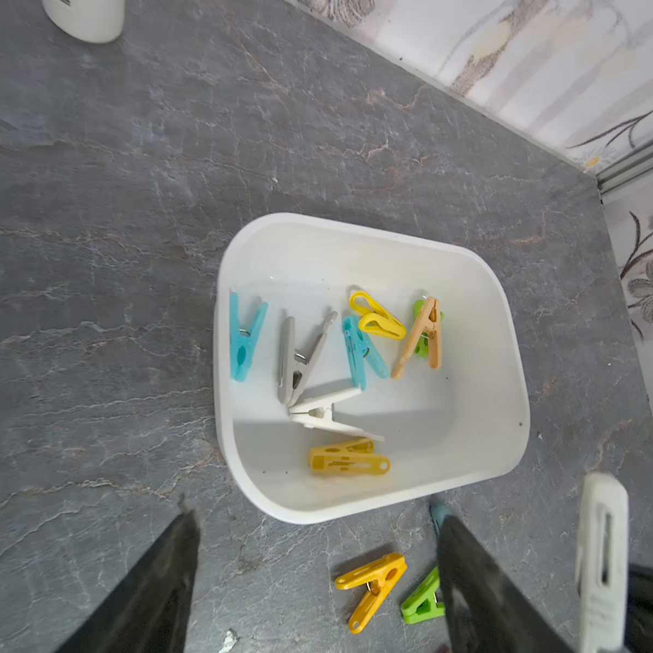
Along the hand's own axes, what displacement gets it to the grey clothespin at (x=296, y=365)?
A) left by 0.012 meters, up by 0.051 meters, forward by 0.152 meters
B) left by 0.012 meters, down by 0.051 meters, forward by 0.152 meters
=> B
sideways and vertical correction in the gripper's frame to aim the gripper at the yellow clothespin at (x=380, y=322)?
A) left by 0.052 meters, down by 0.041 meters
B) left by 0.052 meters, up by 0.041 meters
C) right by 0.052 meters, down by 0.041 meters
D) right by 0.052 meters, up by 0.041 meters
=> C
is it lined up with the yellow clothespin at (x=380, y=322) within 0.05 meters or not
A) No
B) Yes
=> A
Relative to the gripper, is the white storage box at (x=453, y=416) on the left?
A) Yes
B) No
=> B
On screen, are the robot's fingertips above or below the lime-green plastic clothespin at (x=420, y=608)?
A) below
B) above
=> B
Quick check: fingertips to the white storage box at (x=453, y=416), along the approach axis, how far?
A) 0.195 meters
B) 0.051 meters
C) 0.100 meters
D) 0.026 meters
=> A
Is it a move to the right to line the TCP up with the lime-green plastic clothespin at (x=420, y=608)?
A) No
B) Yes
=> B
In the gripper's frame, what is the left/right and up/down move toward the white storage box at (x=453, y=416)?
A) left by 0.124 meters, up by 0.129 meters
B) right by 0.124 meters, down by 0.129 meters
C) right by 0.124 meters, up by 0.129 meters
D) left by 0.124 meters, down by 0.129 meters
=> B
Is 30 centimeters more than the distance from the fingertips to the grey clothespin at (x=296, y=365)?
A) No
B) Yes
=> B
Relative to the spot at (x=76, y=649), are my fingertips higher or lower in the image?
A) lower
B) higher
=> B
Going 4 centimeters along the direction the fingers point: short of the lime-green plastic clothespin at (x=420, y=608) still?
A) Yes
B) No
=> A
